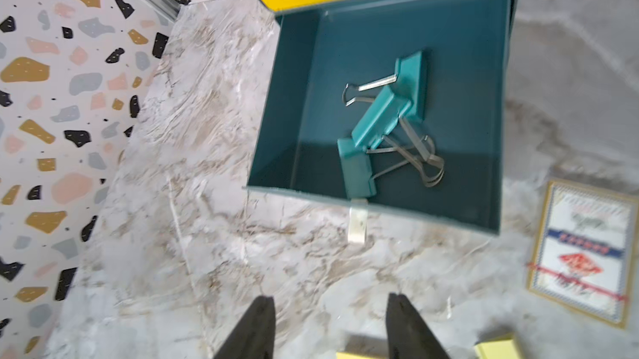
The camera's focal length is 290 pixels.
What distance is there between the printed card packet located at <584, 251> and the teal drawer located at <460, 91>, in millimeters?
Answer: 146
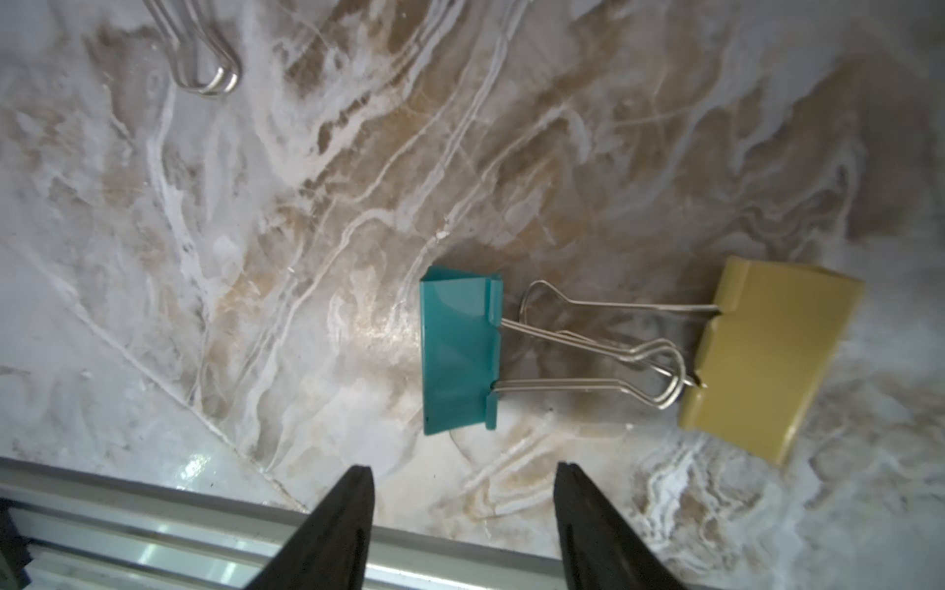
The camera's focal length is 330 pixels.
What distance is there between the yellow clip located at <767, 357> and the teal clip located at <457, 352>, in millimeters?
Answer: 86
